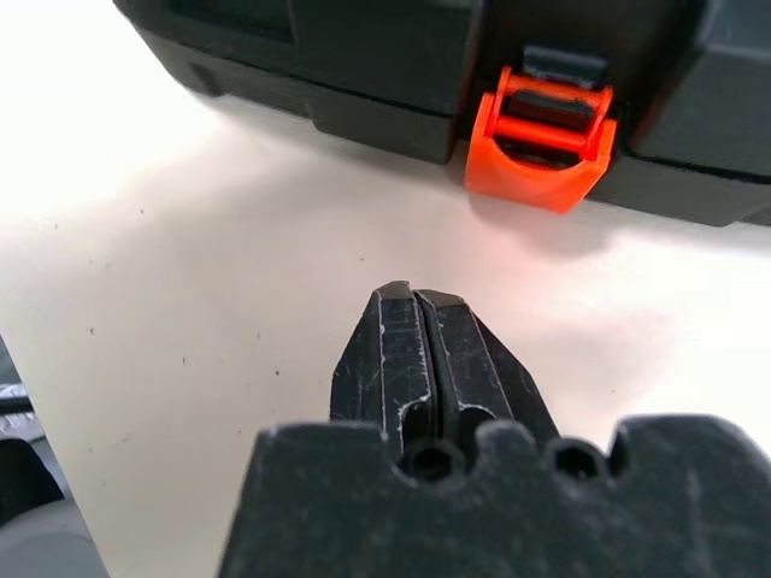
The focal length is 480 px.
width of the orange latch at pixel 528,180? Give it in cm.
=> Close to 2.8 cm.
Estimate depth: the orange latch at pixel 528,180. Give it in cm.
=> Close to 10.4 cm.
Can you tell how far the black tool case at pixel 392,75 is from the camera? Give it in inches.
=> Close to 3.9 in.
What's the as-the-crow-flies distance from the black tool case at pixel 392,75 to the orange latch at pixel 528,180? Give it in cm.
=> Straight line: 3.7 cm.
